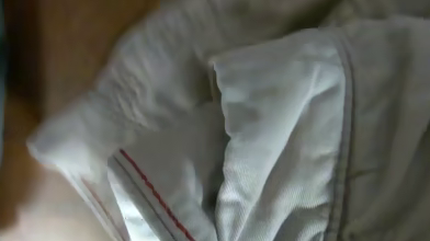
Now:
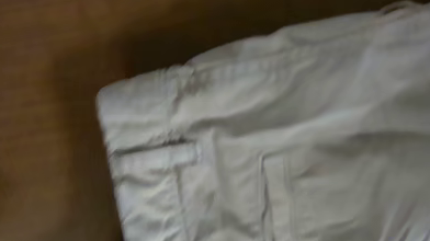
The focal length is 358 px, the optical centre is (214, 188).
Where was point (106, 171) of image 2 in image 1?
out of view
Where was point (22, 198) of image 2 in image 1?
out of view
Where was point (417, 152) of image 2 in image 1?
out of view
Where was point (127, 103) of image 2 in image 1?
out of view
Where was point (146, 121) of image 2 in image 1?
out of view
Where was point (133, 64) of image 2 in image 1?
out of view
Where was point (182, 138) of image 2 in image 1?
out of view
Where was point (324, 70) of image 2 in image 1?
out of view
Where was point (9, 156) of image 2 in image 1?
out of view
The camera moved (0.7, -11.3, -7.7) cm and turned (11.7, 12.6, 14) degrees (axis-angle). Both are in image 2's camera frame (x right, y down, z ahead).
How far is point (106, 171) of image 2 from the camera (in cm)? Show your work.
In image 1: out of view, so can't triangulate
Depth by eye: about 24.7 cm
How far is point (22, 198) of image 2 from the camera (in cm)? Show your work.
In image 1: out of view, so can't triangulate
Depth by eye: about 23.8 cm
